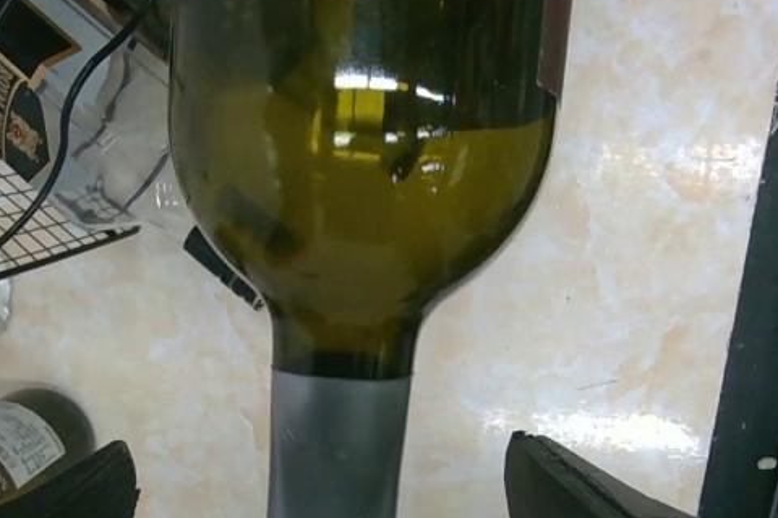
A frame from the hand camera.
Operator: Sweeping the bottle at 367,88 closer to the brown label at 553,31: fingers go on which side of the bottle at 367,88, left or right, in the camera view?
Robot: left
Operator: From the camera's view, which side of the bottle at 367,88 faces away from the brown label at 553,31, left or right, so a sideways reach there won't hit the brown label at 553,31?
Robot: left
